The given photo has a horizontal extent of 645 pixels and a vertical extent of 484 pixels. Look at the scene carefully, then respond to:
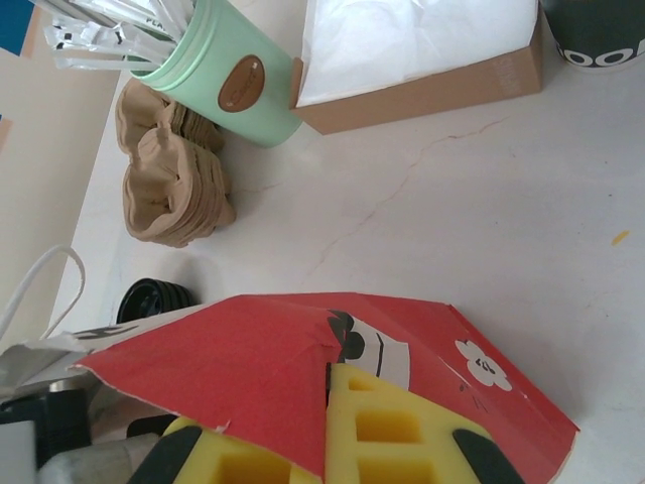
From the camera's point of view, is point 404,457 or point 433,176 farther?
point 433,176

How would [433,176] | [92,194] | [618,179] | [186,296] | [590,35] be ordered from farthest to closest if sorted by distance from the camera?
[92,194] → [186,296] → [433,176] → [618,179] → [590,35]

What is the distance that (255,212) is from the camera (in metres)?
0.451

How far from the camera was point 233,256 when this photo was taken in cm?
45.7

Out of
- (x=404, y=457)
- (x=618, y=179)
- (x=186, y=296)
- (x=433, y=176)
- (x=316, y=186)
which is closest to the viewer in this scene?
(x=404, y=457)

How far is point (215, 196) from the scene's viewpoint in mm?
415

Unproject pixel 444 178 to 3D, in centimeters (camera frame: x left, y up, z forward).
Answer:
(-10.4, 5.3, 33.0)

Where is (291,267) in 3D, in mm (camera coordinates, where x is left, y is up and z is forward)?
(29, -26, 404)

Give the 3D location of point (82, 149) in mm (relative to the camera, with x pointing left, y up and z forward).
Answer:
(474, 184, 781)

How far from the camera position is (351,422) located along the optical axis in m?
0.066

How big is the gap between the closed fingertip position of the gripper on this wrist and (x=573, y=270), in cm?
24.1

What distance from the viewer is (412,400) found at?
0.072 meters

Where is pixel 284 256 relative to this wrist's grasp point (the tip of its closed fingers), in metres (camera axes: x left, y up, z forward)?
(0.039, 0.019, 0.319)

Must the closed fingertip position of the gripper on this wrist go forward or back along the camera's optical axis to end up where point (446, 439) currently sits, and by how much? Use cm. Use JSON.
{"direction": "back", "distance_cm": 3.4}

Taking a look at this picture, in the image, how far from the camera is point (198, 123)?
1.479ft

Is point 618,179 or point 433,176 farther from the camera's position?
point 433,176

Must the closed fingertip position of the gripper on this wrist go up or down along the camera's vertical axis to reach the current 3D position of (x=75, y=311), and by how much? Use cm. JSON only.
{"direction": "down", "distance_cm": 8.0}

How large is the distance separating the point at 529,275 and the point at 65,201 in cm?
81.7

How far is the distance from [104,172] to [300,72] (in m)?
0.471

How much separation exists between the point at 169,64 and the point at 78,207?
59.0cm

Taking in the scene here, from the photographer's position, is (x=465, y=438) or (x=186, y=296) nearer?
(x=465, y=438)

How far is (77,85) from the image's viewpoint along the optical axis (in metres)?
0.759

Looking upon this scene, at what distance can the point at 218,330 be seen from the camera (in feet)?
0.280

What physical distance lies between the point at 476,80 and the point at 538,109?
5.3cm

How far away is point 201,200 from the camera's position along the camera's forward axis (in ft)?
1.306

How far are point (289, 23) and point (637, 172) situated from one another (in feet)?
1.329

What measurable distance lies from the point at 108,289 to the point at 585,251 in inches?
23.93
